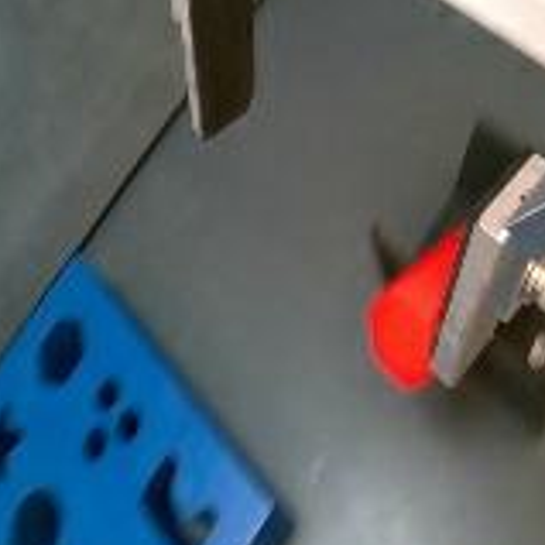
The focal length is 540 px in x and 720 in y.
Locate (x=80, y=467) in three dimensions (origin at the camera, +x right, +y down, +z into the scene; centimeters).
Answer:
(-13.0, 10.0, 36.1)

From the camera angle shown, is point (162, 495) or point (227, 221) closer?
point (162, 495)

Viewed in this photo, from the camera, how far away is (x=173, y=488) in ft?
1.18

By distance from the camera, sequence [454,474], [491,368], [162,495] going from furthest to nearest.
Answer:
[162,495] > [454,474] > [491,368]

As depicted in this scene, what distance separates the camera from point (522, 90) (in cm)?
39.9

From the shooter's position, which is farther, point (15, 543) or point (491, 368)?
point (15, 543)

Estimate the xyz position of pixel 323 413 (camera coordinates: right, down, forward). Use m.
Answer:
(0.036, 0.073, 0.368)

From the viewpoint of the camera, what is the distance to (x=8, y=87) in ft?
1.53

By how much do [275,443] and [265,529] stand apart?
0.06m

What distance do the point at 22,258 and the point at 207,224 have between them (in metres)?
0.17

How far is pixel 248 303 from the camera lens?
1.375 feet

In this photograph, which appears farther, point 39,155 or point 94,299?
point 39,155

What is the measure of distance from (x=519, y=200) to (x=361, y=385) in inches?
10.63

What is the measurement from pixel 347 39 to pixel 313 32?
3.4 centimetres

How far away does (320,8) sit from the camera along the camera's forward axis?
0.50 meters

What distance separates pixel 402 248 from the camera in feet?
1.28

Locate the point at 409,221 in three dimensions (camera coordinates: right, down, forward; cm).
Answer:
(10.1, -2.8, 39.5)

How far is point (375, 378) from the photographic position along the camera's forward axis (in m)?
0.36

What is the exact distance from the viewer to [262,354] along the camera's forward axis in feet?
1.31

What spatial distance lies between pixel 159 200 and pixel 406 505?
0.29 meters

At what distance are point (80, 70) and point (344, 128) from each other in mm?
233

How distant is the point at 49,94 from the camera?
47.6 centimetres

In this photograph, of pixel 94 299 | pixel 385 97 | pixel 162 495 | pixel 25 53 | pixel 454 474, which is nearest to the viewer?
pixel 454 474
